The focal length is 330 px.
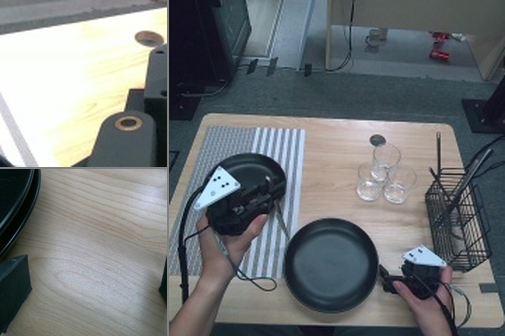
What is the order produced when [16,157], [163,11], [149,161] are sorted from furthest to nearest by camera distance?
[163,11], [16,157], [149,161]

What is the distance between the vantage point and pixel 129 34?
1.802 ft

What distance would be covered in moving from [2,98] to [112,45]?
0.597 ft

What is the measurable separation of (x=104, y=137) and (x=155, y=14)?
569mm

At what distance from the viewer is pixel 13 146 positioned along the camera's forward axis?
37.3 cm

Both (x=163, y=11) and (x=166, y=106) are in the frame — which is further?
(x=163, y=11)

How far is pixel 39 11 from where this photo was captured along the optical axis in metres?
1.928

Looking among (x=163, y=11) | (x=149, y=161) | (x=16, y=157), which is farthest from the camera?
(x=163, y=11)

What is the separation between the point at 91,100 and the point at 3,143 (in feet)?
0.352

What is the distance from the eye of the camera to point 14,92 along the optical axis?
0.436m

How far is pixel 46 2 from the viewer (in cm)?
200.5

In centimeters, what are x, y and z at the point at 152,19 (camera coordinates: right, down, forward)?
(12.3, -11.7, 59.2)

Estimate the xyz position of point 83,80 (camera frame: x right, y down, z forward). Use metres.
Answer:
(0.002, -0.004, 0.455)

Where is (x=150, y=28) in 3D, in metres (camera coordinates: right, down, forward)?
(0.115, -0.095, 0.567)

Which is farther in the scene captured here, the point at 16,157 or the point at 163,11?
the point at 163,11

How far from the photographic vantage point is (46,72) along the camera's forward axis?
0.466m

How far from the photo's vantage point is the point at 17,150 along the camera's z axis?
14.50 inches

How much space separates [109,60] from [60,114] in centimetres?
12.3

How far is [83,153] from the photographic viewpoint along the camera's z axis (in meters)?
0.365

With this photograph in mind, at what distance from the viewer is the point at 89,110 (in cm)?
41.2

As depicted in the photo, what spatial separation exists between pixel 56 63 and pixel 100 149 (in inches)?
16.49

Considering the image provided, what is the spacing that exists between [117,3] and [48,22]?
0.472 m
